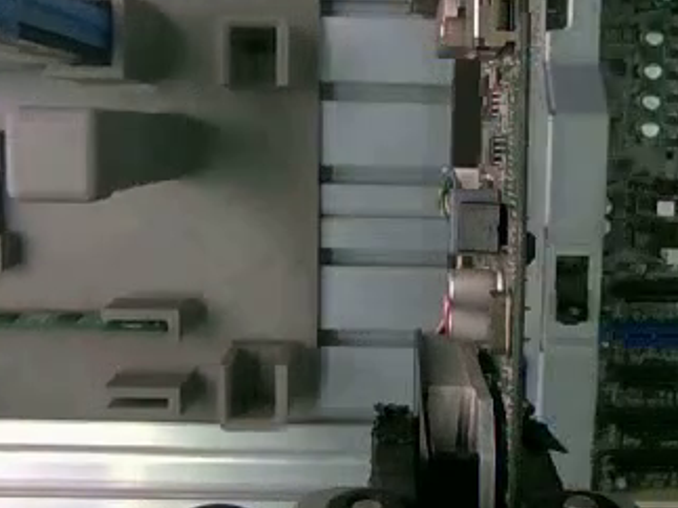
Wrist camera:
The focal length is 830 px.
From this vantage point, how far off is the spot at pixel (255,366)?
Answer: 0.393m
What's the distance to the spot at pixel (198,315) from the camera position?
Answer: 0.409m
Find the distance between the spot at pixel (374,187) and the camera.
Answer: 0.399m
